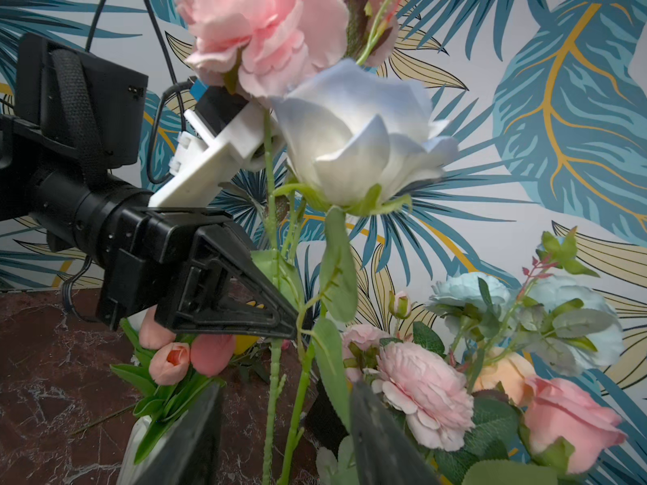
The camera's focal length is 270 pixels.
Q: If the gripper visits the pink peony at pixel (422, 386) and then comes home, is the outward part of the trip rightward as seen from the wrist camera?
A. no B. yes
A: B
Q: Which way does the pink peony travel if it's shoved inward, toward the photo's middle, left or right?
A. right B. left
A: B
